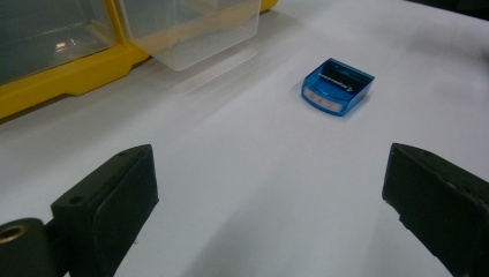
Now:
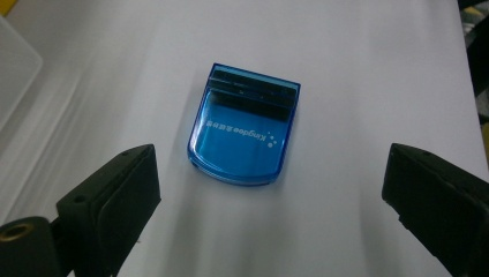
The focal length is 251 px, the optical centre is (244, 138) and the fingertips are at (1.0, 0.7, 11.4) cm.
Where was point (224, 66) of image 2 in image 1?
[335, 60]
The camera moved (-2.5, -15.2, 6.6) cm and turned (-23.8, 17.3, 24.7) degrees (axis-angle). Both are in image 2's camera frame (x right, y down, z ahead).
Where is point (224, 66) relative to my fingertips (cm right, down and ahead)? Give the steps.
In image 1: (335, 60)
Lens distortion: small
With the camera's turn undone = (335, 60) rotated by (23.8, -17.3, -24.7) degrees = (195, -95)
Parallax in y = -95 - 66 = -161 px
Pixels from centre = -95 - 138 = -233 px
Depth = (focal length * move down - pixels from centre * move ahead) / parallax = (251 * (-15.2) - (-233) * 6.6) / (-161) = (-3815.2 - (-1537.8)) / (-161) = -2277.4 / (-161) = 14.1 cm
Right of the camera = (x - centre x) * depth / focal length = (224 - 244) * 14.1 / 251 = -1.1 cm
Down from the camera = (y - centre y) * depth / focal length = (66 - 138) * 14.1 / 251 = -4.0 cm
From the fingertips = (right, down, depth) - fingertips = (-1.1, -4.0, 14.1) - (1.0, 0.7, 11.4) = (-2.1, -4.7, 2.7) cm
Between the fingers? no
